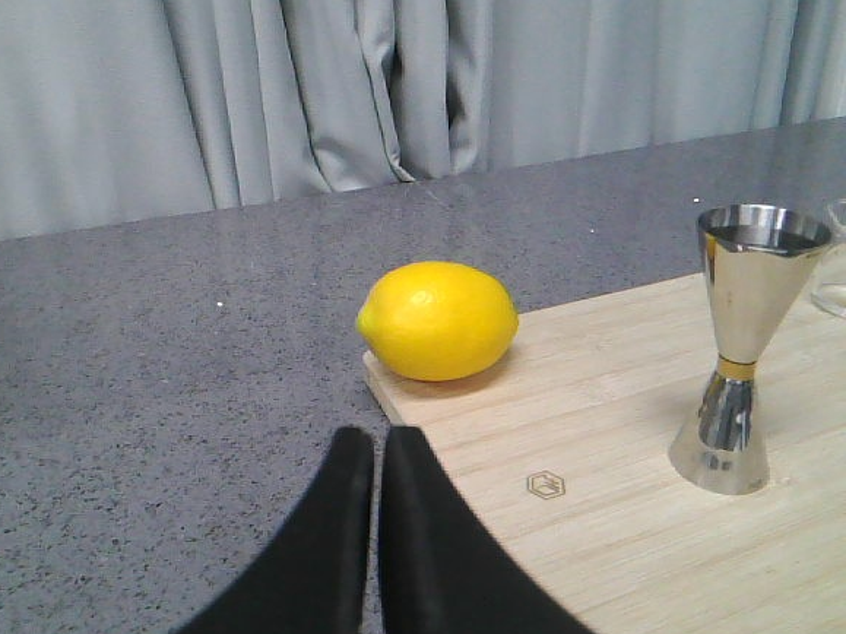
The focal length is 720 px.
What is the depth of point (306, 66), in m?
0.68
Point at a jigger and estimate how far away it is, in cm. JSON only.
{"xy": [742, 351], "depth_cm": 29.4}
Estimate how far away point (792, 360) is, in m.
0.40
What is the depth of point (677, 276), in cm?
53.3
